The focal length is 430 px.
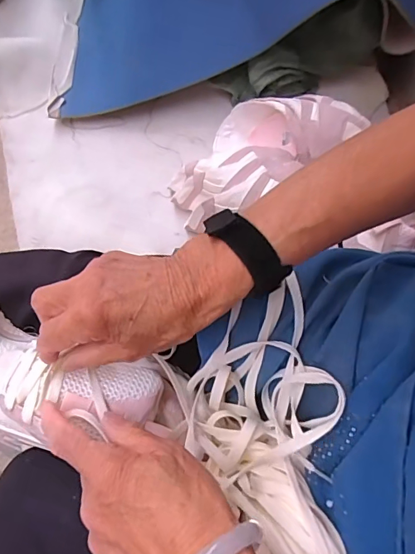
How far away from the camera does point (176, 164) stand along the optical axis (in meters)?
0.839

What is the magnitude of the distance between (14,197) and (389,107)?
792 millimetres

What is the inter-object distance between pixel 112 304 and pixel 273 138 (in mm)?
601

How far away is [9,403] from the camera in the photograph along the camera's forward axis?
305mm

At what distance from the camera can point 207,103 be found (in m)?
0.865

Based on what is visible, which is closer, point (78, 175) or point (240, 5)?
point (78, 175)

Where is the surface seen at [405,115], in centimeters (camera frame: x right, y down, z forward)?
(12.1, -10.2, 28.7)

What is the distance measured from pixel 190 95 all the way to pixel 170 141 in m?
0.103

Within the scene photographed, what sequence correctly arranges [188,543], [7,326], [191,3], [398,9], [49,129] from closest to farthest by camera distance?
[188,543], [7,326], [398,9], [49,129], [191,3]

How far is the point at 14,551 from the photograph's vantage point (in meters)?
0.303

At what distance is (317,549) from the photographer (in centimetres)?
28.7

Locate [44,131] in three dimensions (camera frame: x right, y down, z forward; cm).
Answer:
(-33.3, -29.7, 82.5)

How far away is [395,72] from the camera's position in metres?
0.899

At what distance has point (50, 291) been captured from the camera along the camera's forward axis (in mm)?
283

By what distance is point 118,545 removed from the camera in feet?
0.784

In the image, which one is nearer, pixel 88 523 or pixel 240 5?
pixel 88 523

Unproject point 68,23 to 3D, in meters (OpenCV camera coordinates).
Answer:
(-0.316, -0.579, 0.910)

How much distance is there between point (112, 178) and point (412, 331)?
613mm

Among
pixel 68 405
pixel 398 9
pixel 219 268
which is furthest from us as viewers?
pixel 398 9

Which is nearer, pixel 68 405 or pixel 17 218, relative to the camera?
pixel 68 405

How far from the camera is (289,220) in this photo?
275 mm

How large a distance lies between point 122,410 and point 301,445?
0.409 ft

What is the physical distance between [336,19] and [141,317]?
0.716 m
